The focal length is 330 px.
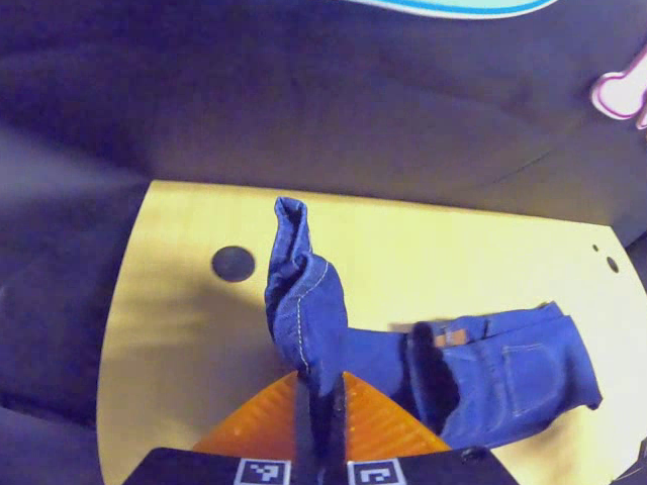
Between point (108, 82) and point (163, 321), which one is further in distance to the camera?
point (163, 321)

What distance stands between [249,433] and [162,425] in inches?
10.26

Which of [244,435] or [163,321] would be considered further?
[163,321]

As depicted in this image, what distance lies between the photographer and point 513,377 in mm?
297

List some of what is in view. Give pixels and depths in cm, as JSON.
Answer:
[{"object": "wooden table", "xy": [161, 345], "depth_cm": 30.1}, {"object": "cuffs", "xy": [300, 303], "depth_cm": 14.1}]

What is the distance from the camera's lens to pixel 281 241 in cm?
15.6

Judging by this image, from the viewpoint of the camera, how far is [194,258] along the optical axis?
37.0 cm

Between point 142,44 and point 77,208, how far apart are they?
27.9 centimetres

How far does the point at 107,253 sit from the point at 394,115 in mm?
450

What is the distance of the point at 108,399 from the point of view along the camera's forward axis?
0.807ft

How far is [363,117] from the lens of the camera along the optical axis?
10.99 inches

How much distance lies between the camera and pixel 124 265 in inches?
13.40

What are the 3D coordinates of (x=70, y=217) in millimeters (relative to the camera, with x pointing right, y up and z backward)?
(-337, 33, -333)

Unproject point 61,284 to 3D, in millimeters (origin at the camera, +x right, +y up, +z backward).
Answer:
(-391, -77, -363)

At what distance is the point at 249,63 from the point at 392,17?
112mm

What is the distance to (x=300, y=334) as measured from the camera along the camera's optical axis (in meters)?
0.136

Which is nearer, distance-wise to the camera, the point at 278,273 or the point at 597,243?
the point at 278,273

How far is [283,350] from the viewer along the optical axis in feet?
0.441
